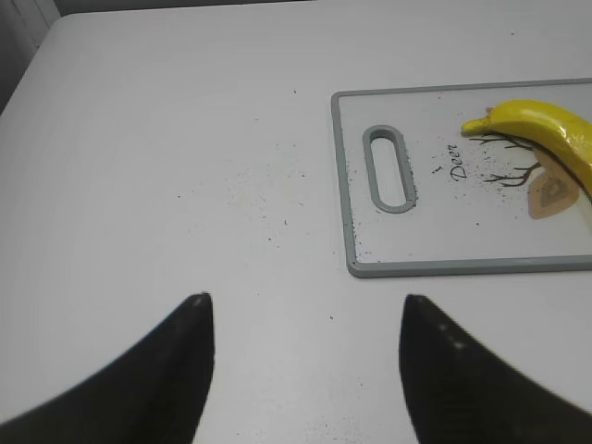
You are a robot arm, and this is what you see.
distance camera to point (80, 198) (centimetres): 43.5
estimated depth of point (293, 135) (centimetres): 47.4
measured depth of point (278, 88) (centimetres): 52.0
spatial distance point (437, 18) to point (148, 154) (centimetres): 40.1
